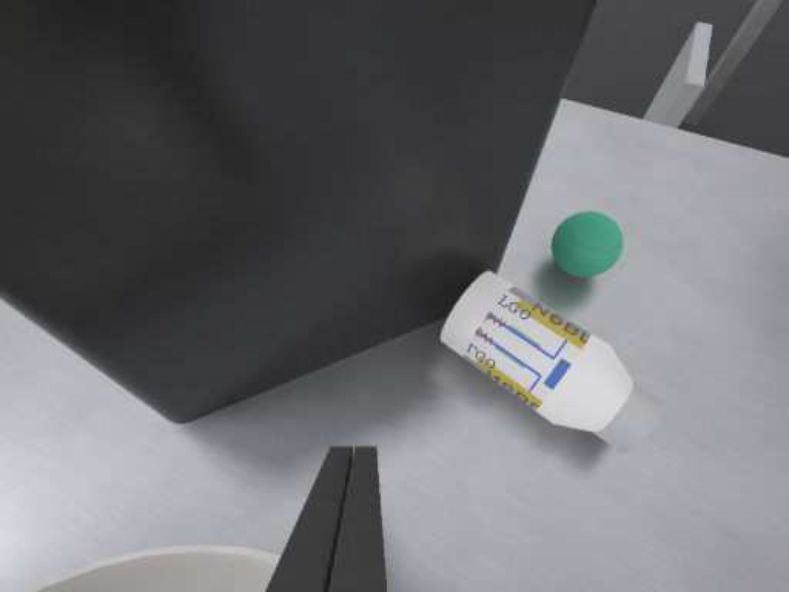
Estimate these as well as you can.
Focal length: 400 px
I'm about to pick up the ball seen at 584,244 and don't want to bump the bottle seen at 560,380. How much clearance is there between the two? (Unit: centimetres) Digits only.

4.6

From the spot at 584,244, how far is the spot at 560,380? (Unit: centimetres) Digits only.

9.3

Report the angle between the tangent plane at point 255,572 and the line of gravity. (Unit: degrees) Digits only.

24

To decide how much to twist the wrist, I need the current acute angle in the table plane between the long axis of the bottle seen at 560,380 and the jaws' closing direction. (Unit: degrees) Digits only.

41

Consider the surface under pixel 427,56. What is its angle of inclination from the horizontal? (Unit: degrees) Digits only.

90

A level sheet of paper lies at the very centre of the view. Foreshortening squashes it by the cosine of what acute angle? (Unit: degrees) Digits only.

35

